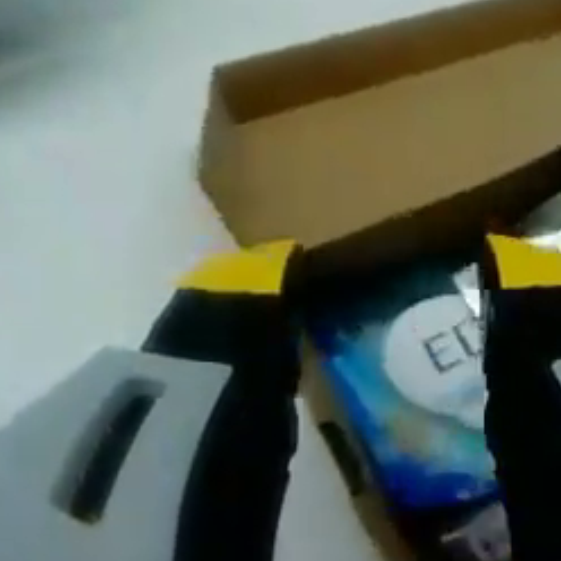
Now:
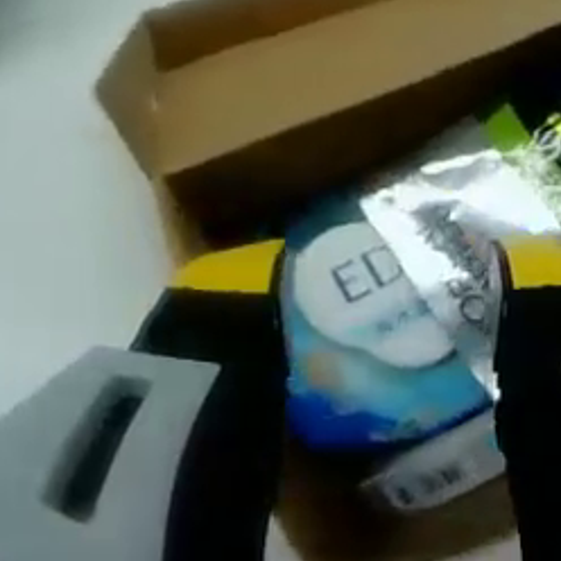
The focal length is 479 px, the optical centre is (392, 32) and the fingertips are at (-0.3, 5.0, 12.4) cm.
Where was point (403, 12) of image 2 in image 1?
[477, 74]
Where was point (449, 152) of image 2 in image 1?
[538, 228]
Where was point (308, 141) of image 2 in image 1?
[410, 218]
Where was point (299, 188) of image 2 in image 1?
[394, 264]
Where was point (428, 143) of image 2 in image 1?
[520, 220]
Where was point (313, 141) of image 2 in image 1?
[414, 218]
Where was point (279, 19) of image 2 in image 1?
[356, 77]
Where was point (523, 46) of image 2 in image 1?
out of view
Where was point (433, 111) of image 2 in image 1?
[528, 190]
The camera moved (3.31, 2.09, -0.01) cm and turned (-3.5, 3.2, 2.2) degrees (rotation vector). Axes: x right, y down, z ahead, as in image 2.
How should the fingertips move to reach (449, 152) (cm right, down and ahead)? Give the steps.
Same point in image 1: (538, 228)
Lens distortion: too large to triangulate
Depth ≈ 20.9 cm
Right of the camera ≈ 2.5 cm
Down from the camera ≈ 5.4 cm
From the fingertips = (right, down, depth) - fingertips = (2.5, 5.4, 20.9) - (-0.3, 5.0, 12.4) = (2.8, 0.4, 8.5) cm
Would closing now pinch that exact spot? no
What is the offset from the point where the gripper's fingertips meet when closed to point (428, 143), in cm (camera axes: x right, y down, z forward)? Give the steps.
Same point in image 1: (520, 220)
Lens distortion: too large to triangulate
Depth ≈ 21.3 cm
Right of the camera = (x - centre x) * depth / focal length = (428 - 392) * 21.3 / 479 = 1.6 cm
Down from the camera = (y - centre y) * depth / focal length = (143 - 32) * 21.3 / 479 = 4.9 cm
From the fingertips = (right, down, depth) - fingertips = (1.6, 4.9, 21.3) - (-0.3, 5.0, 12.4) = (1.9, -0.1, 8.9) cm
Would closing now pinch that exact spot? no
